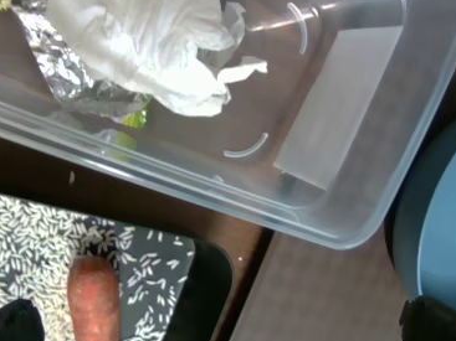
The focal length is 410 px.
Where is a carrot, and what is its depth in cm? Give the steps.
Location: (93, 283)
Opposite edges: (74, 329), (119, 327)
Size in pixels = sqrt((119 - 74)^2 + (329 - 327)^2) = 45 px
Real size ≈ 2.4 cm
Depth = focal length * real size / size in pixels = 410 * 2.4 / 45 = 21.9 cm
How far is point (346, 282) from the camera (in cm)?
30.9
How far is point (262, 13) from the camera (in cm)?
23.6
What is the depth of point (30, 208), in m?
0.216
